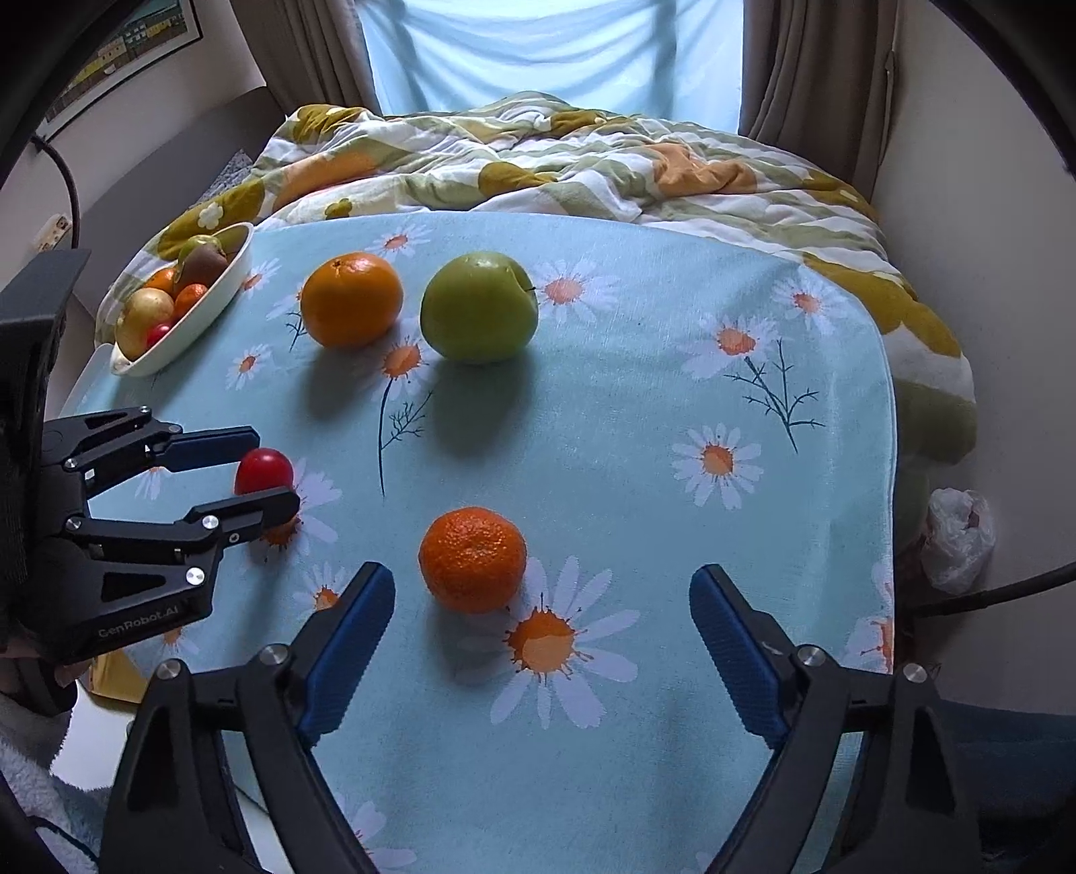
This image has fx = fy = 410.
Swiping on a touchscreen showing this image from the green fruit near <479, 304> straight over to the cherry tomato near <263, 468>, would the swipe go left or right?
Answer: left
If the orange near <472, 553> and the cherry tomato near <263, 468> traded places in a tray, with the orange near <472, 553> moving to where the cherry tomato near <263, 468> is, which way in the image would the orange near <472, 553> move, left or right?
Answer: left
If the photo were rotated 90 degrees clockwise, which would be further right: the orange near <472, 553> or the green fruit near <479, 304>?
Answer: the green fruit
